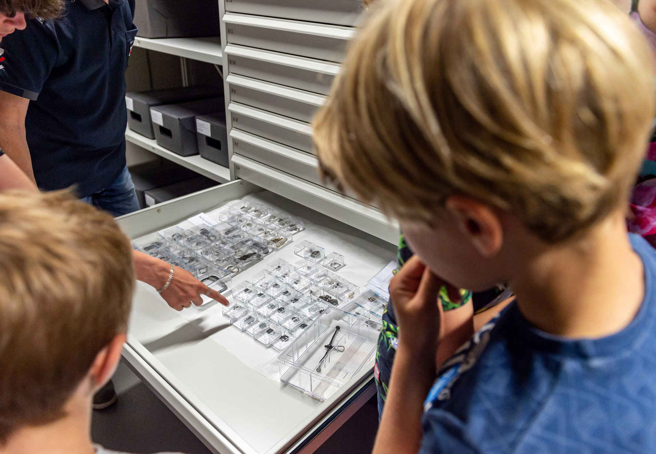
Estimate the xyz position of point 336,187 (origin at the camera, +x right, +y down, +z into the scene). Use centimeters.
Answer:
(1, -3, 37)

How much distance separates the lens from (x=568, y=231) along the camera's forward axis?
28cm

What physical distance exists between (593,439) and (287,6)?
1065 millimetres

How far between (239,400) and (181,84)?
69.1 inches

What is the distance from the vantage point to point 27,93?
1.05 meters

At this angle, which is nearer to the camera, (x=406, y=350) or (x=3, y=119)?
(x=406, y=350)

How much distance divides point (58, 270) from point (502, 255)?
15.7 inches

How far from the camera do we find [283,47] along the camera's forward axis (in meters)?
1.12

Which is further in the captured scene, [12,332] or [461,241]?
[12,332]

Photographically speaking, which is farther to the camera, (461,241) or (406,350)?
(406,350)

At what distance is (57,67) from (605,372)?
138cm

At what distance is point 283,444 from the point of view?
676mm

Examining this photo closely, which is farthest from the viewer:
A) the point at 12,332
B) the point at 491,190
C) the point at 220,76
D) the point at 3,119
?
the point at 220,76

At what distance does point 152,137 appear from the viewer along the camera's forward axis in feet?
5.85

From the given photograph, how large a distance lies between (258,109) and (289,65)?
223 millimetres

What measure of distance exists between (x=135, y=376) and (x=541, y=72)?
175cm

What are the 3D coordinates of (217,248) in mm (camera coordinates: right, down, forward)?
(-320, 62, 1235)

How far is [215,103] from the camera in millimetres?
1754

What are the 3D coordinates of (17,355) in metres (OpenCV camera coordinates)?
(-0.29, 0.12, 0.40)

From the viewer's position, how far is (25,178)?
0.88 m

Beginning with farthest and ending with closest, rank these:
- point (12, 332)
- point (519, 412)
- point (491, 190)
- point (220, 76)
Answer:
point (220, 76) → point (12, 332) → point (519, 412) → point (491, 190)

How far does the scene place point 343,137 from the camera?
30 centimetres

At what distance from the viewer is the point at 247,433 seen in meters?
0.74
